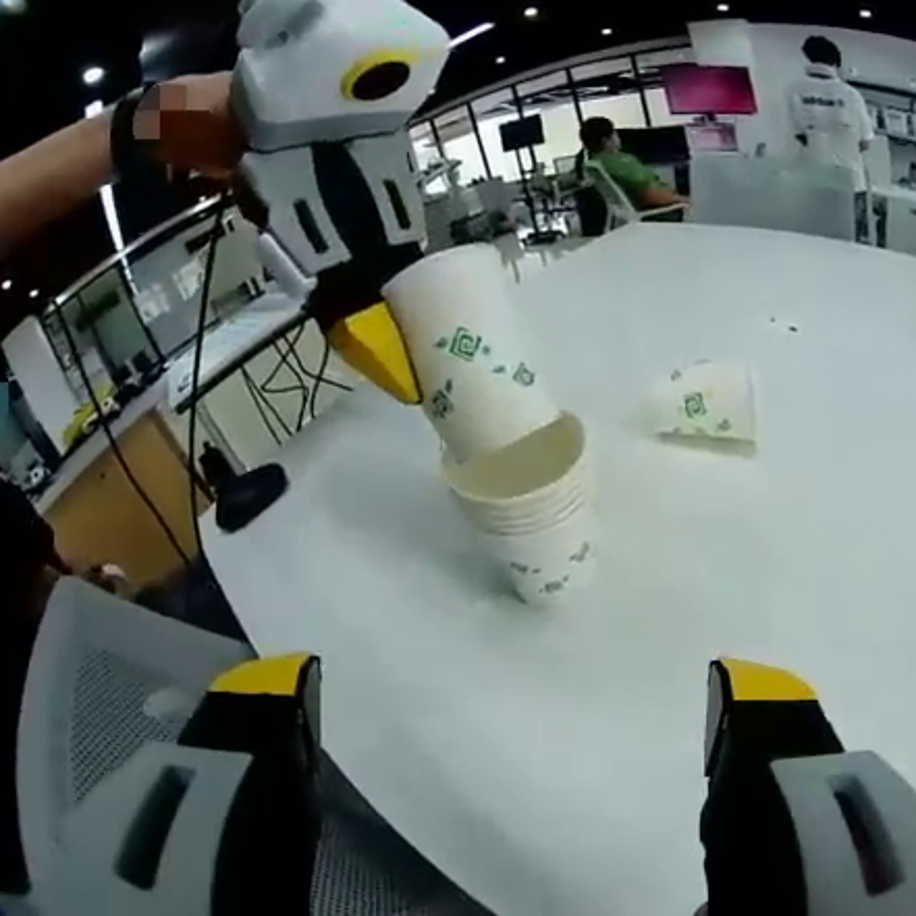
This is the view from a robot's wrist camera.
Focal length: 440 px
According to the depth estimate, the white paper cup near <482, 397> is 17.8 centimeters from the camera.
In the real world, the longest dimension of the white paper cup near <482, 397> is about 8.5 centimeters.
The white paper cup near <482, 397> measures 4.7 centimeters across.
